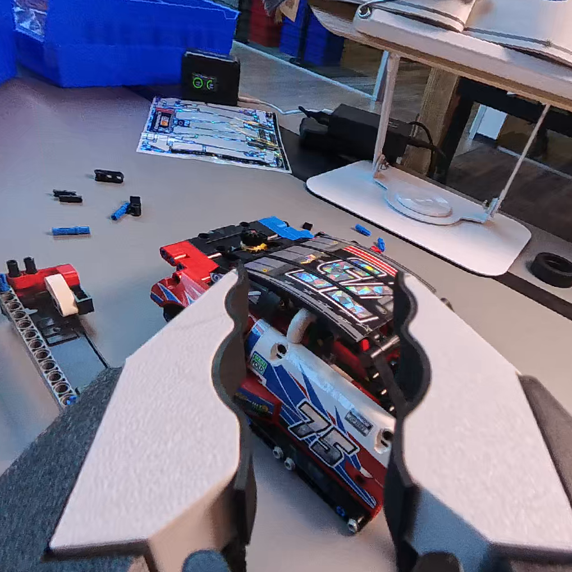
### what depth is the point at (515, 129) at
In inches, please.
Approximately 149.4 in

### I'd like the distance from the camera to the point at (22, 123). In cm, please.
Approximately 49.1 cm

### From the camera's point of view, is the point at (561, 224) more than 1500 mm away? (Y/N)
Y

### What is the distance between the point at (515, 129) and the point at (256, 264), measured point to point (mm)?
Approximately 4288 mm

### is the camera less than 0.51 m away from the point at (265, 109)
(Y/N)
N

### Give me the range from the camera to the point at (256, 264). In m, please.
Approximately 0.236 m

